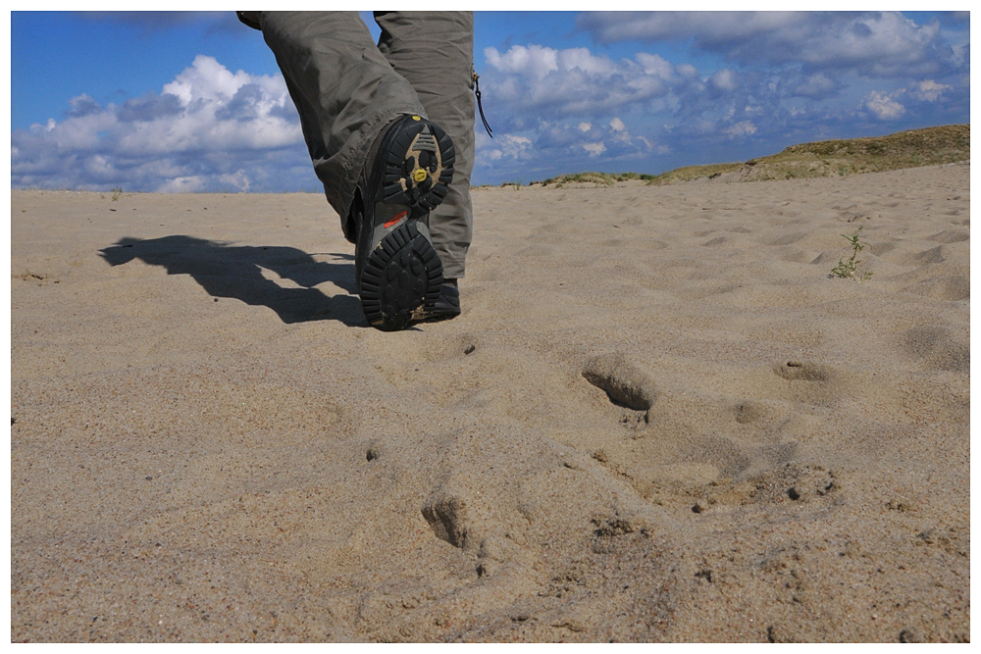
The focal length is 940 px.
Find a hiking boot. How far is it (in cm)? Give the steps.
Location: (400, 223)
Edges: (387, 330), (412, 117)
Size in pixels = √((412 - 387)² + (330 - 117)²) = 214 px
Real size ≈ 28.0 cm
Distance = focal length · real size / size in pixels = 940 · 28.0 / 214 = 123.0 cm
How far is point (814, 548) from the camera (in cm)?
78.0
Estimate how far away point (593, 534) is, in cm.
82.7
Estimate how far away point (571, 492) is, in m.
0.871
